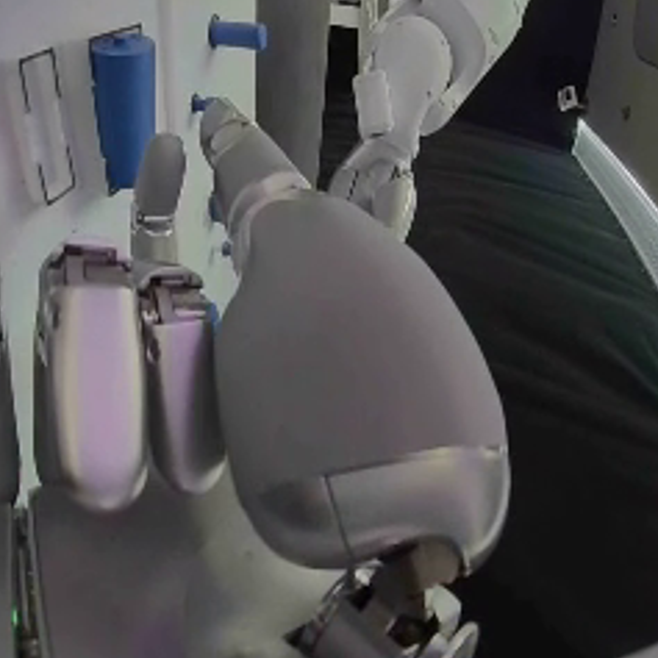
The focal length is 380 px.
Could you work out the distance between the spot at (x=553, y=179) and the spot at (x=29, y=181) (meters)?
It's about 2.743 m.
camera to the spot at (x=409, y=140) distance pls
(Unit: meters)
Roughly 0.342 m.
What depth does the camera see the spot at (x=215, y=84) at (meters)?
Maybe 0.254 m.
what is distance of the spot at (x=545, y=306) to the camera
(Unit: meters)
It's about 1.443 m away.
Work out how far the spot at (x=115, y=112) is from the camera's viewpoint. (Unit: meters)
Roughly 0.138 m.
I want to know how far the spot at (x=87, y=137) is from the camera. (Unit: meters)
Somewhere near 0.137 m.
